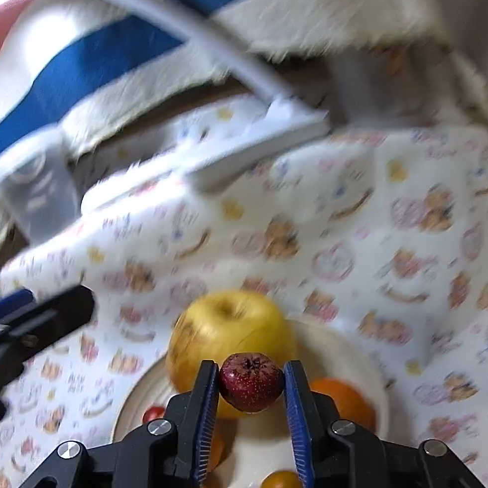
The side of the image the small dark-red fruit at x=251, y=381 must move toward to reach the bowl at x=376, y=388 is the right.
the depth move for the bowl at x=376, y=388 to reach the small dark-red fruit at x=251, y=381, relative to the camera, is closer
